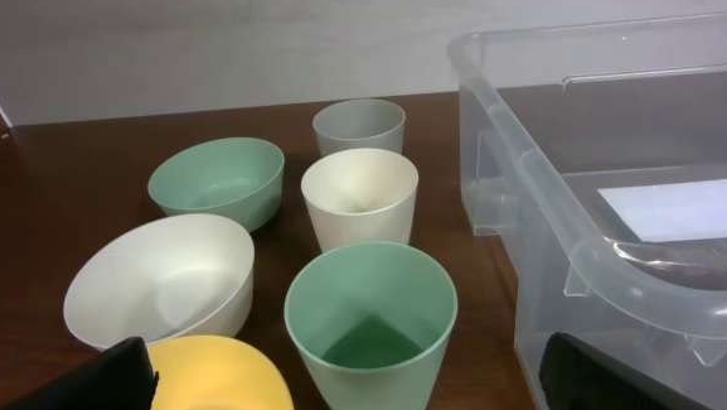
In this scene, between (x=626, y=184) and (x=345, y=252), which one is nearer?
(x=345, y=252)

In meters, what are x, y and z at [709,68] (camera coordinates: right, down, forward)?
(0.273, -0.107, 0.329)

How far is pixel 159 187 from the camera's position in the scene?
357 millimetres

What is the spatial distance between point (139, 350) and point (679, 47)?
0.398m

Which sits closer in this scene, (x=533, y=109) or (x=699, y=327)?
(x=699, y=327)

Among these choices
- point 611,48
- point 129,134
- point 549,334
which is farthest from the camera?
point 129,134

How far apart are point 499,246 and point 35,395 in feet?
1.005

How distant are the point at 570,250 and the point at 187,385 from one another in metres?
0.205

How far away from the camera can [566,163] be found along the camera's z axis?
0.378m

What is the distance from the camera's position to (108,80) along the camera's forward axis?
57.8 centimetres

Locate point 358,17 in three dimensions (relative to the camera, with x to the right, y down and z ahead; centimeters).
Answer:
(-0.7, -24.3, 53.4)

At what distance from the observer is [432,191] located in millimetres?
393

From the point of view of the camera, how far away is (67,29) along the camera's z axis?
1.768 feet

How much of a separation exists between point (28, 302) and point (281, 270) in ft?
0.665

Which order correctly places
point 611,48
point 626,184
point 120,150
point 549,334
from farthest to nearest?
1. point 120,150
2. point 626,184
3. point 611,48
4. point 549,334

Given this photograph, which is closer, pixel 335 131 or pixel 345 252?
pixel 345 252

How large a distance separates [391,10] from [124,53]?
371 mm

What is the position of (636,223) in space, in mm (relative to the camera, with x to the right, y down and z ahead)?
(216, 15, 327)

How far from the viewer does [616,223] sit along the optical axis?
0.329 metres

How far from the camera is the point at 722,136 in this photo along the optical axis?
36.7cm

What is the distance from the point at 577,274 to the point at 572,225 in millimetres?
18

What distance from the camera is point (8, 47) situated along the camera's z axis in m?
0.551

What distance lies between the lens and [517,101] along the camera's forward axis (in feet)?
1.106
